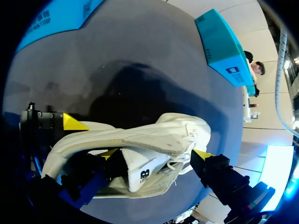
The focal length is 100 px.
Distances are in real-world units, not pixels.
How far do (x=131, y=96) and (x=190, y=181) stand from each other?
318 millimetres

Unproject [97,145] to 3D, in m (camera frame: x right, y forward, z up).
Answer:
(-0.049, 0.069, -0.026)

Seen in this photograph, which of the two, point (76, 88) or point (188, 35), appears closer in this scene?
point (76, 88)

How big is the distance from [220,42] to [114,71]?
359 millimetres

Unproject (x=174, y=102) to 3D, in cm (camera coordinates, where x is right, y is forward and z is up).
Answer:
(4.1, 21.5, 2.6)

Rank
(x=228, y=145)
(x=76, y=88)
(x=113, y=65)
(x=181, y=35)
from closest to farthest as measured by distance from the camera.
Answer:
1. (x=76, y=88)
2. (x=113, y=65)
3. (x=181, y=35)
4. (x=228, y=145)

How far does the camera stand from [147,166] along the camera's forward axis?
0.079m

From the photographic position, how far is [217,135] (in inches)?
12.78

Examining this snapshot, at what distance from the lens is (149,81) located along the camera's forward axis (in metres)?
0.185

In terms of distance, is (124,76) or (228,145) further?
(228,145)

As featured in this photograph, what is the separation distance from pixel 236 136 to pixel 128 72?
70.8cm

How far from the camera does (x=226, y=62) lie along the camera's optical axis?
0.240 m

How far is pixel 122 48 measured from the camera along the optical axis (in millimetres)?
155

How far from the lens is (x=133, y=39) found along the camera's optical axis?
0.164 m

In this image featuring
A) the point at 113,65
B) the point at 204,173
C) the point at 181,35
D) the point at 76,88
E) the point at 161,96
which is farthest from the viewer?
the point at 181,35

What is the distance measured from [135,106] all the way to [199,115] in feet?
0.606

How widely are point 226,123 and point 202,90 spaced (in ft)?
0.822

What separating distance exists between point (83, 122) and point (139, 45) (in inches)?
7.30

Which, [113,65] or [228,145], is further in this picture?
[228,145]

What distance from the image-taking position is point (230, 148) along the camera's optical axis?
43.2 cm

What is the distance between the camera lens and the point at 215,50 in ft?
0.823

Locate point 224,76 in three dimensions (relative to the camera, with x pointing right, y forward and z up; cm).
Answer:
(32.2, 35.4, 18.1)

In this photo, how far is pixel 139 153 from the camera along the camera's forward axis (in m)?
0.078
